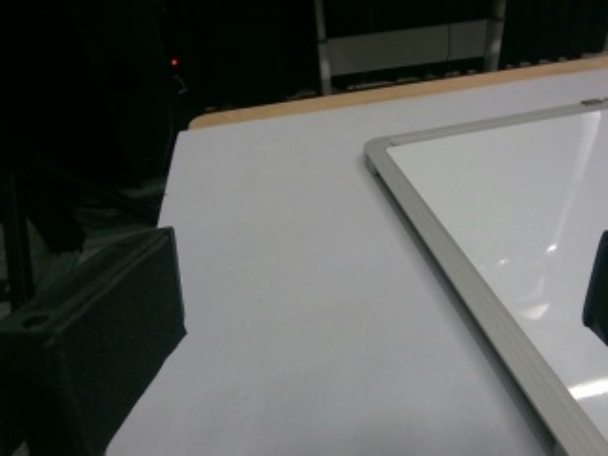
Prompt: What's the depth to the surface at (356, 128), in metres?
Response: Maybe 0.406 metres.

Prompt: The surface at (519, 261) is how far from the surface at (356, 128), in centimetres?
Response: Approximately 22.9 centimetres.

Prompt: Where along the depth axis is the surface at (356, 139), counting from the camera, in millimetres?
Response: 385 millimetres from the camera.

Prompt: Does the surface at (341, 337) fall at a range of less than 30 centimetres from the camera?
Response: yes

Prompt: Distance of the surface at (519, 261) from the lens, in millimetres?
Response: The camera is 222 millimetres from the surface at (519, 261).

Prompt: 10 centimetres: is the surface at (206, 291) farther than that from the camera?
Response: yes

